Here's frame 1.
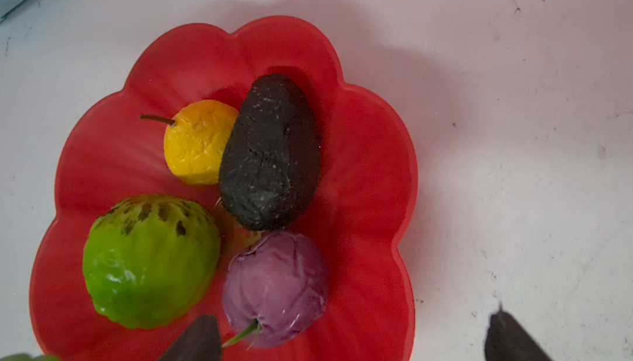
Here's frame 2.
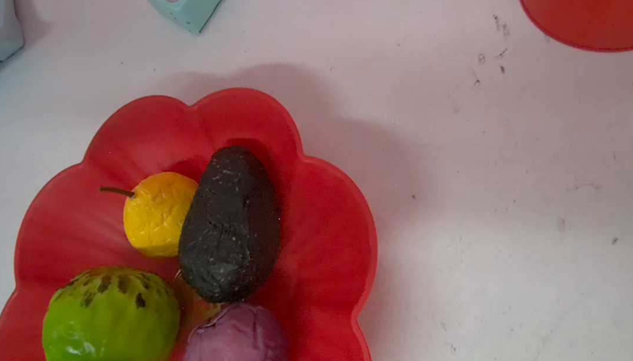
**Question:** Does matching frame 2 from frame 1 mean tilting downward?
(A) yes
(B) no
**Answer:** B

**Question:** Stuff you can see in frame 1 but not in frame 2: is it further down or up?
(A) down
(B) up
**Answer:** A

